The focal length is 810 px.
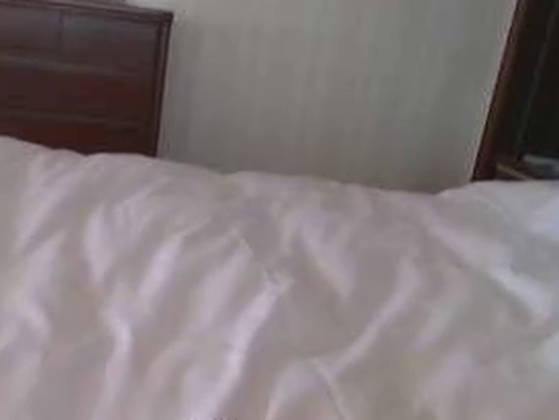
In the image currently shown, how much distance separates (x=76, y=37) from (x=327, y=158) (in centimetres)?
136.5

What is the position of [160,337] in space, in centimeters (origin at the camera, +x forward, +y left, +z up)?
(77.4, 11.7, -12.5)

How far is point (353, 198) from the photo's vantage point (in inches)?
61.28

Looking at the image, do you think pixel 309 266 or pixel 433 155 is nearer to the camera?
pixel 309 266

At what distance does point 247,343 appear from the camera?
77.7 centimetres

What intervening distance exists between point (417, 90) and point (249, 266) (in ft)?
9.776

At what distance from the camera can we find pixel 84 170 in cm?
136.9

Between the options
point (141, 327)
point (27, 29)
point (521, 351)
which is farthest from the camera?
point (27, 29)

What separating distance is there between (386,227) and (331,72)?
97.58 inches

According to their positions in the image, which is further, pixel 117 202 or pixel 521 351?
pixel 117 202

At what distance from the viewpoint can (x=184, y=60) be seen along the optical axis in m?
3.562

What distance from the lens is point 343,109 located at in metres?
3.799

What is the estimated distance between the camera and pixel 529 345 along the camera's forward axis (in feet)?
3.044

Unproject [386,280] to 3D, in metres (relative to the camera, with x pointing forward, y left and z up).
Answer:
(1.084, -0.139, -0.095)

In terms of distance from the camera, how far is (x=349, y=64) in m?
3.748

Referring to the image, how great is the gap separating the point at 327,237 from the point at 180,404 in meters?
0.608

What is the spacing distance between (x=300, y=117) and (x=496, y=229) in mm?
2344

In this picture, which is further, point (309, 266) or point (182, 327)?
point (309, 266)

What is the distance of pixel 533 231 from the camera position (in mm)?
1567

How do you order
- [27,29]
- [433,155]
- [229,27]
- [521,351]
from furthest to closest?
[433,155] > [229,27] > [27,29] > [521,351]

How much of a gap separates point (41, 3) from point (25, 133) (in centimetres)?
46.7

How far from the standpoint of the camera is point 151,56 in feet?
9.934

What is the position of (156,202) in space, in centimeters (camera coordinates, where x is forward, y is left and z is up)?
(124.1, 19.1, 1.0)
